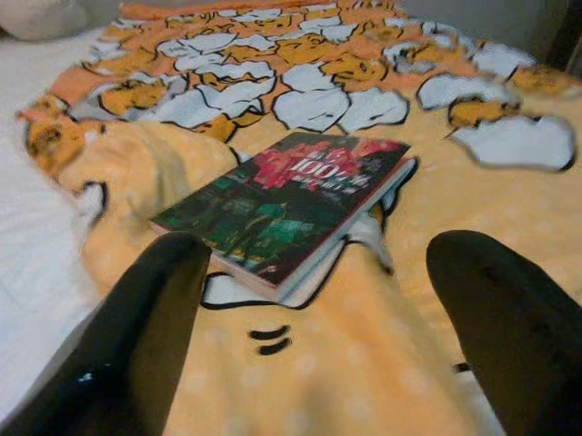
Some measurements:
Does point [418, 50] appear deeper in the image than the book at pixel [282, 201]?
yes
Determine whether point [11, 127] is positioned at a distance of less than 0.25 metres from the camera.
no
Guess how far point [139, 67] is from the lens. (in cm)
66.1 centimetres
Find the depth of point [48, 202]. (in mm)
359 millimetres
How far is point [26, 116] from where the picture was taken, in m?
0.492 metres
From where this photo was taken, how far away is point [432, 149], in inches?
15.0 inches
